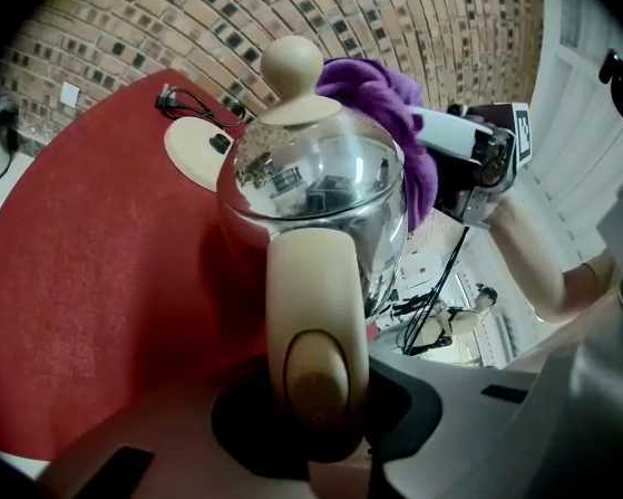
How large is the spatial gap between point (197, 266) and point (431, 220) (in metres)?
2.32

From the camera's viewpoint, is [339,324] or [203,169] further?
[203,169]

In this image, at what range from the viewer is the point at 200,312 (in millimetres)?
134

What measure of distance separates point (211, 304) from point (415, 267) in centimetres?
184.7

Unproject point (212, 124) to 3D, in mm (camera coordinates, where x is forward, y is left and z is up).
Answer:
(245, 184, 229)

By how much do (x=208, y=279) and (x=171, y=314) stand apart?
0.05m

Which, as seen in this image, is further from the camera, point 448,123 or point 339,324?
point 448,123

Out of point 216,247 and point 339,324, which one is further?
point 216,247

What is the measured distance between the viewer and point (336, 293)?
73 mm

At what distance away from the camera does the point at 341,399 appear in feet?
0.19

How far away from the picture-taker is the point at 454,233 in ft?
7.92

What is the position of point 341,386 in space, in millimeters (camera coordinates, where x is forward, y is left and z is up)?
(59, -12, -59)

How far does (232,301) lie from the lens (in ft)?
0.54

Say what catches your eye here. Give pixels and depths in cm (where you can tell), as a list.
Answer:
- steel kettle [318, 189]
- cream handle [311, 312]: 7.0 cm

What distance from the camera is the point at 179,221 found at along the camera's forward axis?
15.7cm

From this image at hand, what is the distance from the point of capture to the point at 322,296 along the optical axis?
71 millimetres

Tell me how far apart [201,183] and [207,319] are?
6.81 inches

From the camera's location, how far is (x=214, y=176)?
0.689ft
